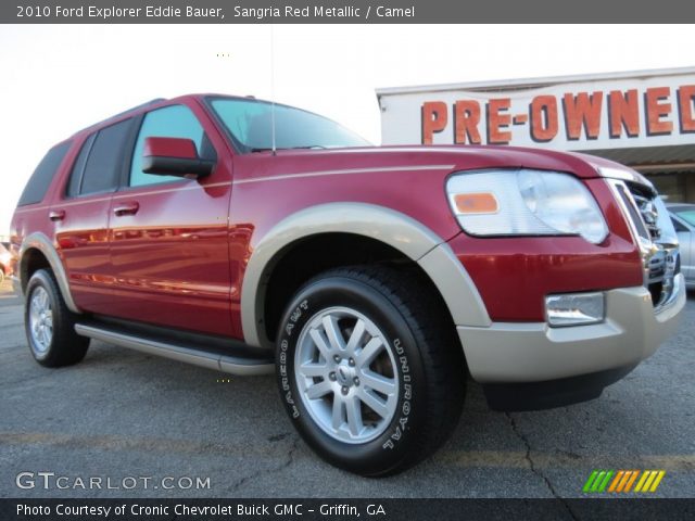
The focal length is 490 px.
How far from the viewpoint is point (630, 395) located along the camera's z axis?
9.23ft

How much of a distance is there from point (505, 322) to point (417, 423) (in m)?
0.49

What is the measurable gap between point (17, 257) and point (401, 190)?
4011 millimetres

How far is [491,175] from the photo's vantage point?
174 cm

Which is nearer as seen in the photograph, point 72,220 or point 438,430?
point 438,430

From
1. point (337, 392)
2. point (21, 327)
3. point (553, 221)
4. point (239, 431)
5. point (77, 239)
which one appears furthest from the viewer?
point (21, 327)

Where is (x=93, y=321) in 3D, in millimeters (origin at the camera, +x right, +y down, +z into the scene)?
(-1888, 457, 3615)

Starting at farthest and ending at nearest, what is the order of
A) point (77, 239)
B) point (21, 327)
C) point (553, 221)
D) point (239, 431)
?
point (21, 327) > point (77, 239) > point (239, 431) > point (553, 221)

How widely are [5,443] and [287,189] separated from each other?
191 cm

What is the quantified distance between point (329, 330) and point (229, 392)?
4.39 feet

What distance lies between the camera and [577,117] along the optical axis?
46.8 feet

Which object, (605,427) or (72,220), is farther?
(72,220)

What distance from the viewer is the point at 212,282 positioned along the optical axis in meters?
2.46

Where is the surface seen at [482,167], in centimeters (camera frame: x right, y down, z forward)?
(49, -34, 175)

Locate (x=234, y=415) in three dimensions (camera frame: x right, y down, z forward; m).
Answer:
(-0.63, 0.86, 2.69)

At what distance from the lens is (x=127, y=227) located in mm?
2961

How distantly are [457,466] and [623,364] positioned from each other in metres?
0.78

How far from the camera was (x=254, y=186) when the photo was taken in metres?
2.31

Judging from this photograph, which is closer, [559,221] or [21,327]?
[559,221]

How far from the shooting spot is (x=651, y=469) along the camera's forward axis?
1.96 meters

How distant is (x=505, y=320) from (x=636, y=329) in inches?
18.7

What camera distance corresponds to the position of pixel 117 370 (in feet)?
12.2

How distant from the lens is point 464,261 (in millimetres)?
1686
